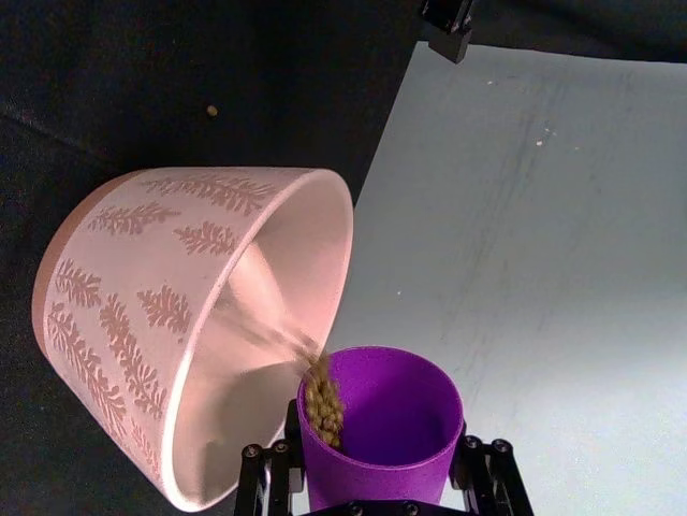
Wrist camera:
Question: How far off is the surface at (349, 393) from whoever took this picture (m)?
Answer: 0.163 metres

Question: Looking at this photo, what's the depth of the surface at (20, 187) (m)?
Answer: 0.132 metres

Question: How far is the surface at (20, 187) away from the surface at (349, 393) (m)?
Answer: 0.132 metres

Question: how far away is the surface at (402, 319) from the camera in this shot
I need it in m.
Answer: 0.736 metres

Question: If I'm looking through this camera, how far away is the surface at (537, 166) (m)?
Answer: 0.718 metres

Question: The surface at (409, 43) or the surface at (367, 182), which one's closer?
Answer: the surface at (409, 43)

